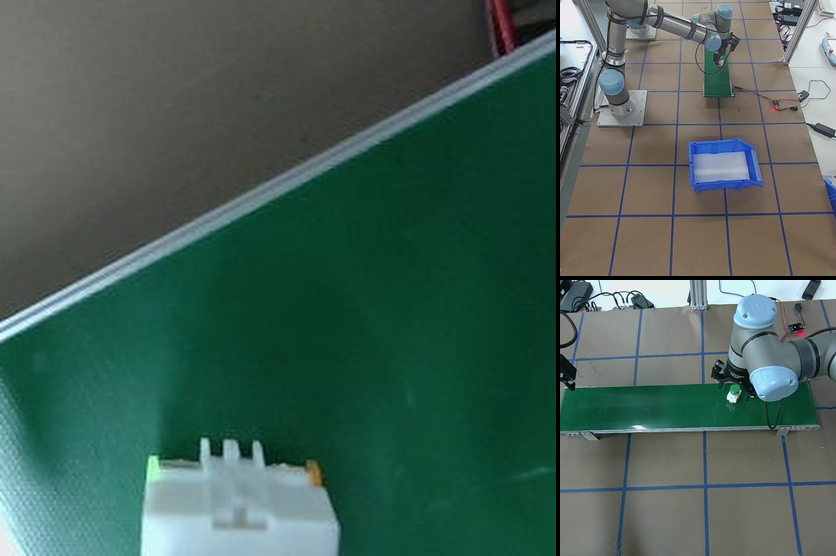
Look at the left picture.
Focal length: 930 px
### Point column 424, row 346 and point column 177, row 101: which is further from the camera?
Point column 177, row 101.

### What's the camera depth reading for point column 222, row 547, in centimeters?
15.8 cm.

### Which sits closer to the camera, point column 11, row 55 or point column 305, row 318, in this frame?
Point column 305, row 318.

